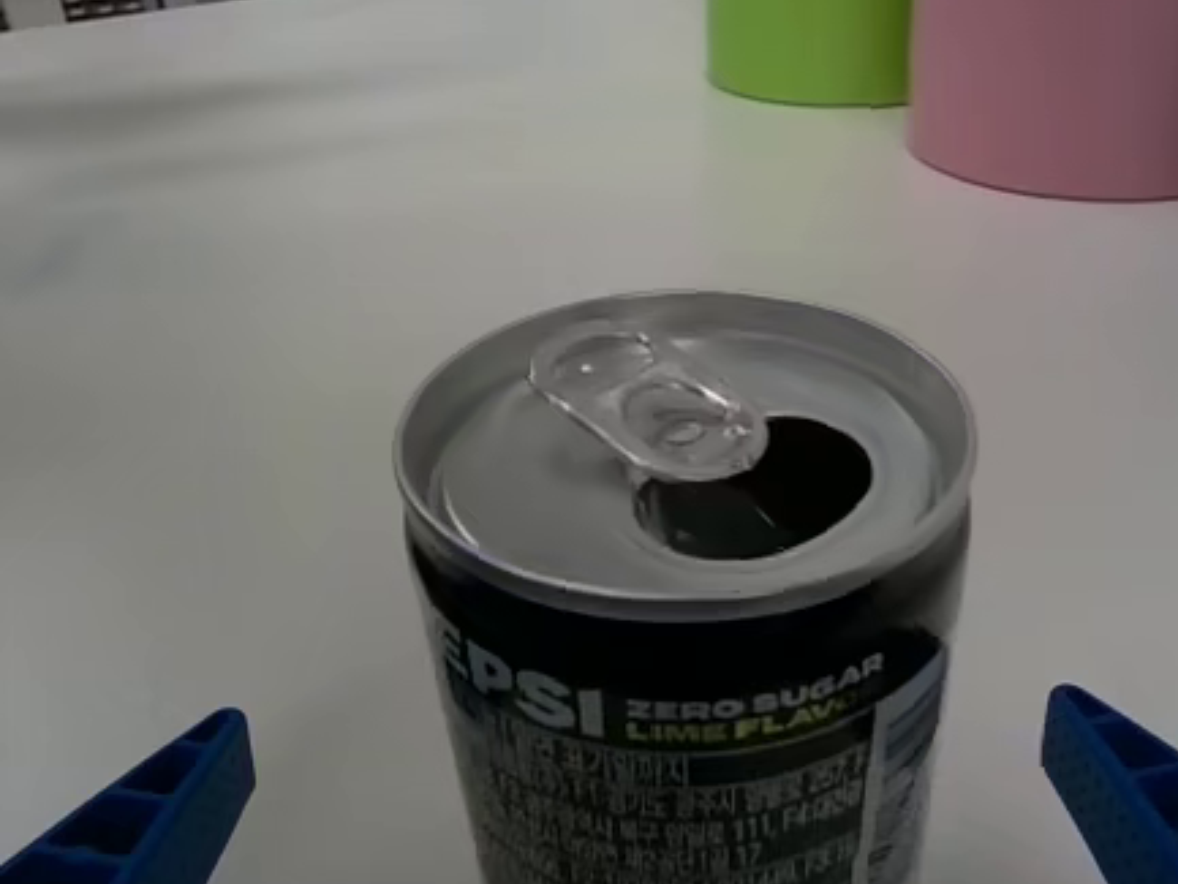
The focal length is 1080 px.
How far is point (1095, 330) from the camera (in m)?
0.332
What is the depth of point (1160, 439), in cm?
27.8
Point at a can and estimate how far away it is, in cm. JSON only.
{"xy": [692, 632], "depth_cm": 7.8}
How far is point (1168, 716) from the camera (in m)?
0.198
